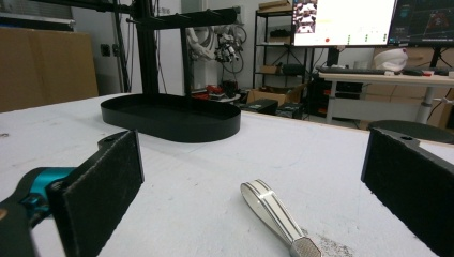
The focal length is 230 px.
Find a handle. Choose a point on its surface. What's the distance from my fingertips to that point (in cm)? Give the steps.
Where the fingertips would meet: at (245, 141), depth ≈ 11.2 cm
Handle: at (273, 213), depth ≈ 17.8 cm
Ahead = object depth - fingertip depth = 17.8 - 11.2 = 6.6 cm
Right of the fingertips ≈ 2.7 cm
Down from the fingertips ≈ 5.9 cm
Straight-line distance = sqrt(ahead^2 + right^2 + down^2) = sqrt(6.6^2 + 2.7^2 + 5.9^2) = 9.3 cm
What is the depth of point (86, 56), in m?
1.95
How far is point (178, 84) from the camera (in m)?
2.44
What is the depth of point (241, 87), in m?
3.72
